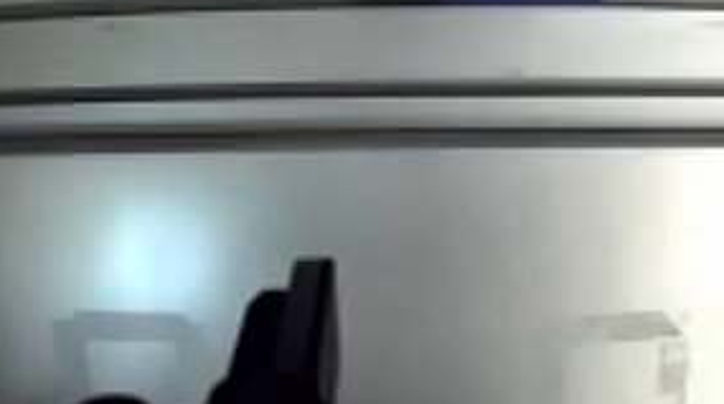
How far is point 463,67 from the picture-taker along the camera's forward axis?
518 mm

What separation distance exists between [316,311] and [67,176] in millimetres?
425

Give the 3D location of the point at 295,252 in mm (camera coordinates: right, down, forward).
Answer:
(-38, 29, 557)

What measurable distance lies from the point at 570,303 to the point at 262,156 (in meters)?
0.199

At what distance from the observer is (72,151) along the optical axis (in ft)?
1.756

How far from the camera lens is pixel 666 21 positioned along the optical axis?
0.502m

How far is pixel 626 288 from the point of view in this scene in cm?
56.0

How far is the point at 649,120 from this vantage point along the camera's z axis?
528mm

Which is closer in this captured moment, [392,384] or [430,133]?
[430,133]

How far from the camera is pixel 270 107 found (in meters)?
0.533

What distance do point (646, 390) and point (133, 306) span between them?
1.054 feet

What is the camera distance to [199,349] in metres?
0.589

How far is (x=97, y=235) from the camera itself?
1.821 feet

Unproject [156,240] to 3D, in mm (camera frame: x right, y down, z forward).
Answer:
(-119, 22, 556)

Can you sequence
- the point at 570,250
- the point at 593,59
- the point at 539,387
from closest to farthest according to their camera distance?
the point at 593,59 → the point at 570,250 → the point at 539,387

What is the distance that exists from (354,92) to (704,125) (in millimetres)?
199

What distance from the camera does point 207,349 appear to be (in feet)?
1.931

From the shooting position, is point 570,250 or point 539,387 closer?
point 570,250

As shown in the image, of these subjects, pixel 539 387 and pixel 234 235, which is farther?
pixel 539 387

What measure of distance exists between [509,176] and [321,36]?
0.128 m

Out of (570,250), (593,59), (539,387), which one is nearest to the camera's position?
(593,59)

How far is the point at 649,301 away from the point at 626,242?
4.3 centimetres

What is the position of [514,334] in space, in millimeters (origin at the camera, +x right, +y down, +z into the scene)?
(91, 79, 575)
